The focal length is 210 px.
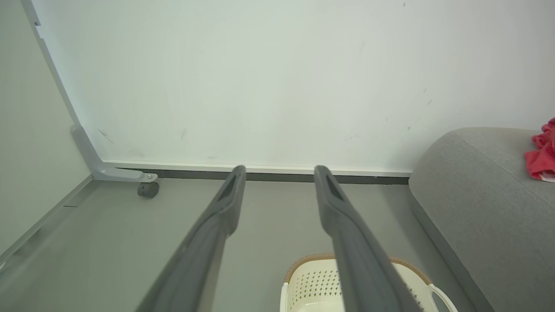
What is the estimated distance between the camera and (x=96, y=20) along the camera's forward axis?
1.589 feet

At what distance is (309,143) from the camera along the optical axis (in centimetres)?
71.4

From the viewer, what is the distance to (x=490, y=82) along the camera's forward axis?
0.615 m

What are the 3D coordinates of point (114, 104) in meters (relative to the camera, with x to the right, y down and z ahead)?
(-0.489, -0.179, 0.607)

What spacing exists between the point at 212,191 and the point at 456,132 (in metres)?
0.756

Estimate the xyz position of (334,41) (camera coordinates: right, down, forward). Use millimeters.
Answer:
(146, -323, 543)

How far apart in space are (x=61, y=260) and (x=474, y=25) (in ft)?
4.064

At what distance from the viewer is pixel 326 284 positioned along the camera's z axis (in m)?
0.475

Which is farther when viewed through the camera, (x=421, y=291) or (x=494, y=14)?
(x=494, y=14)

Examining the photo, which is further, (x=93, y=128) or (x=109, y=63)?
(x=93, y=128)

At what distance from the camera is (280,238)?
0.619 meters

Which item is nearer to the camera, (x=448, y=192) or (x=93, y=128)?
(x=448, y=192)

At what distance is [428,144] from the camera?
0.734m

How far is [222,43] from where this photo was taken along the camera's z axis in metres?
0.535

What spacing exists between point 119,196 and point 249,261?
486 mm

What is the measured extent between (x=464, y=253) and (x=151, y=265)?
0.756 metres

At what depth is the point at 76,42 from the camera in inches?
19.97

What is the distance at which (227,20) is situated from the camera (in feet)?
1.662

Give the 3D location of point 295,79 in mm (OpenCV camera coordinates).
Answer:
(48, -242, 593)

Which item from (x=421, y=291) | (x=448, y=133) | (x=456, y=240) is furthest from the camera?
(x=448, y=133)

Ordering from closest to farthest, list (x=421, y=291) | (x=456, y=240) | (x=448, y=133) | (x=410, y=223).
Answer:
(x=421, y=291) → (x=456, y=240) → (x=448, y=133) → (x=410, y=223)

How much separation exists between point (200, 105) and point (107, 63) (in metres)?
0.262

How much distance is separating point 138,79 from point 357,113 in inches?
25.55
